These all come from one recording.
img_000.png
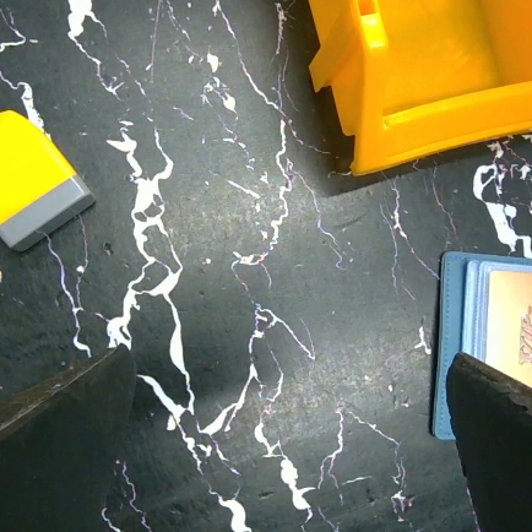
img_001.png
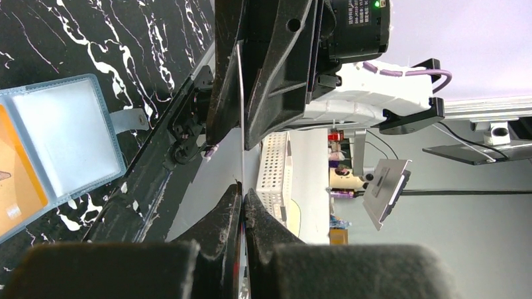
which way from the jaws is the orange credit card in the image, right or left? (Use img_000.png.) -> Right.
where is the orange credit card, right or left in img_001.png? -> Left.
